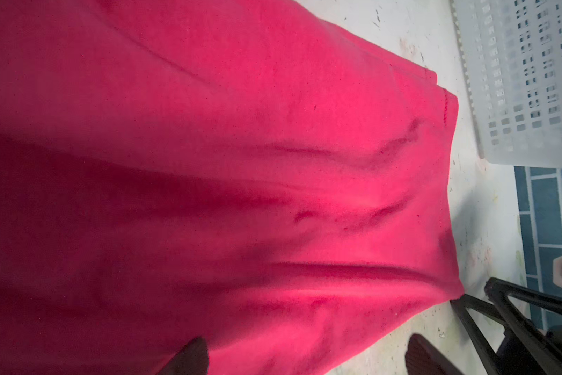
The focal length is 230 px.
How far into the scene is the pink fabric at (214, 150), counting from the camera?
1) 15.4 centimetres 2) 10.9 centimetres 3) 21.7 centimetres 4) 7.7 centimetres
2)

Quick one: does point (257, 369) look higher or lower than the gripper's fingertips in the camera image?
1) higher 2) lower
2)

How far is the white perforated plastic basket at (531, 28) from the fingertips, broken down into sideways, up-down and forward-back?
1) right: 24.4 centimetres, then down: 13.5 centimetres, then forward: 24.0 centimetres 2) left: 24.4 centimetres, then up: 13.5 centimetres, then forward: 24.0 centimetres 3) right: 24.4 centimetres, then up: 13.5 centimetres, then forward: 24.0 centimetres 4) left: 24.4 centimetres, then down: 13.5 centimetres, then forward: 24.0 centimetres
3)

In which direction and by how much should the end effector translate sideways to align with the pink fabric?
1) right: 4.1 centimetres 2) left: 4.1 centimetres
2)

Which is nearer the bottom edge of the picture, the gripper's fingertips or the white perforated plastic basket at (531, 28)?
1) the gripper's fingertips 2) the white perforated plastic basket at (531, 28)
1)

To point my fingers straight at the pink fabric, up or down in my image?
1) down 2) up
2)

